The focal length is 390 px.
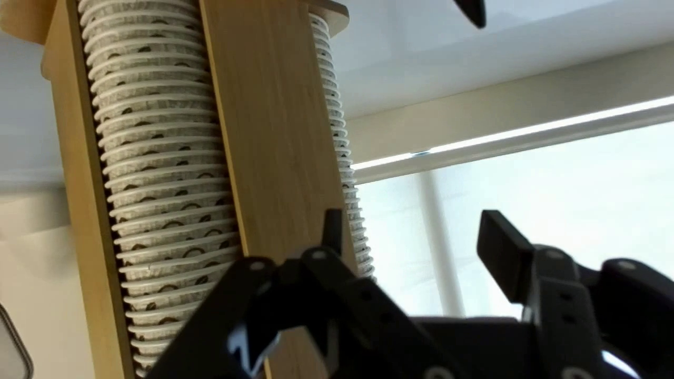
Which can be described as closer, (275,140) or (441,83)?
(275,140)

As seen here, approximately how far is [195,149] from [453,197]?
0.861 meters

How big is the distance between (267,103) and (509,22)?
0.449m

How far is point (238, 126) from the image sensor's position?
0.262 meters

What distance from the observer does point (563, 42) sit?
2.286 ft

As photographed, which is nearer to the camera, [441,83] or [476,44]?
[476,44]

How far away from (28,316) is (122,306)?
127.7cm

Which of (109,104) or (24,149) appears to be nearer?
(109,104)

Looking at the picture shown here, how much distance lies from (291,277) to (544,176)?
1001 mm

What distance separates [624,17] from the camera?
2.070 feet

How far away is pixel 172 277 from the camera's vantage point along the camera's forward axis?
0.238 meters

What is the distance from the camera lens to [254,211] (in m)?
0.259

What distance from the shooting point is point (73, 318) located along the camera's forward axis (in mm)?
1176

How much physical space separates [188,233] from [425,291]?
0.930 meters

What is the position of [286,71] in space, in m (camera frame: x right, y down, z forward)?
(-0.041, -0.093, 0.301)

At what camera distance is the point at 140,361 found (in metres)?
0.248

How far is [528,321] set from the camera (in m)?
0.102

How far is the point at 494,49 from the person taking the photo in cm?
66.4

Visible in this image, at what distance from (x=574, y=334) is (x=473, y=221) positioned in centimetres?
98.6

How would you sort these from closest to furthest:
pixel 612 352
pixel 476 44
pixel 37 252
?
1. pixel 612 352
2. pixel 476 44
3. pixel 37 252

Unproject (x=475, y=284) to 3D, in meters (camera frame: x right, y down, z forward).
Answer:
(0.366, 0.252, 1.041)

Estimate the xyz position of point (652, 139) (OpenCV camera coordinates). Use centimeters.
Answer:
(73.2, -12.2, 90.7)

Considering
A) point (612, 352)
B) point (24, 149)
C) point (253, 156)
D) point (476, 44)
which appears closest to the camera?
point (612, 352)
